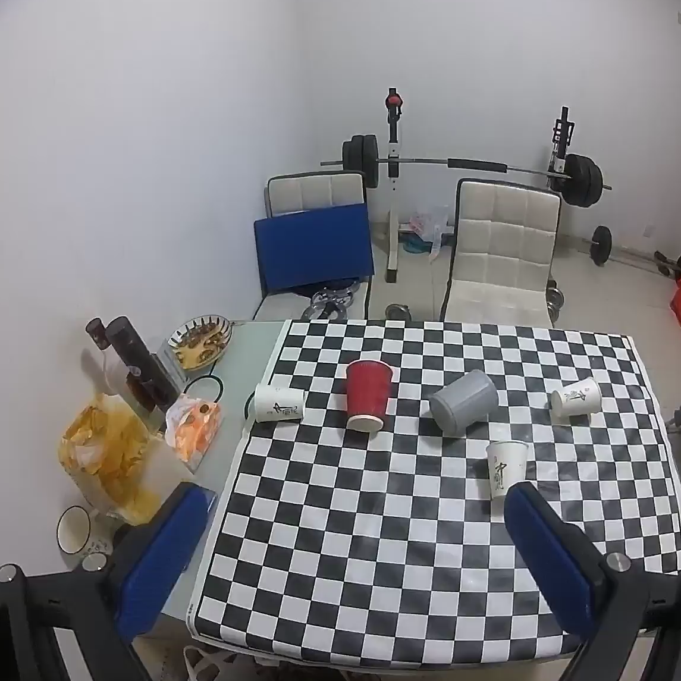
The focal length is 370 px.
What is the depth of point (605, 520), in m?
0.50
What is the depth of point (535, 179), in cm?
193.4
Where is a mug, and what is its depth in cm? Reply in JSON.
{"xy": [75, 530], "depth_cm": 47.6}
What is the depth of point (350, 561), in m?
0.52
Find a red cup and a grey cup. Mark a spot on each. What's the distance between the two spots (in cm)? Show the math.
Red cup: at (366, 394), depth ≈ 64.3 cm
Grey cup: at (464, 401), depth ≈ 60.3 cm
Gap in the image plane ≈ 16.6 cm
Depth gap = 64.3 − 60.3 = 4.0 cm
Distance = √(gap in the image plane² + depth gap²) = √(16.6² + 4.0²) = 17.1 cm
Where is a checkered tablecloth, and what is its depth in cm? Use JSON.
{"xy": [411, 556], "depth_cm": 51.6}
